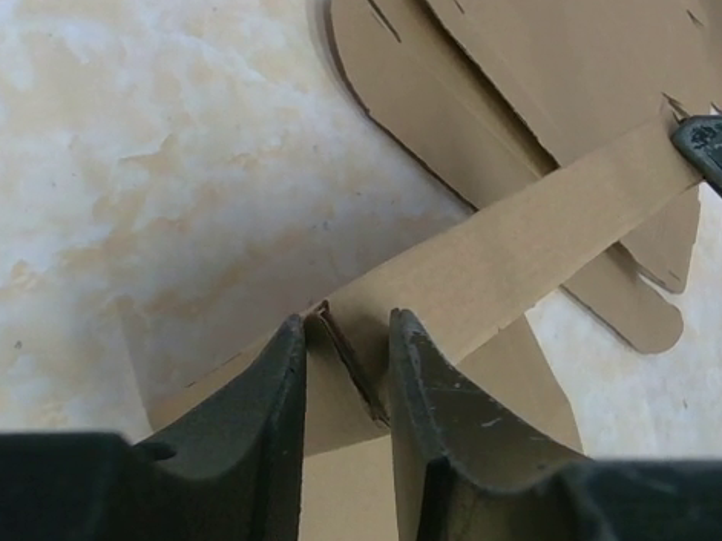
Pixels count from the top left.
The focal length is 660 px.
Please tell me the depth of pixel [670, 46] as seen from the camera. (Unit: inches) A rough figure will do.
23 in
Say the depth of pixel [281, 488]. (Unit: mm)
85 mm
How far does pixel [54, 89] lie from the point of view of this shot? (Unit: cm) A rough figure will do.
24 cm
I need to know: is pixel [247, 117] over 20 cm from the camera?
yes
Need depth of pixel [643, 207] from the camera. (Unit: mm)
230 mm
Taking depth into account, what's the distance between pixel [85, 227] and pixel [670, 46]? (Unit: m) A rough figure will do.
0.54 m
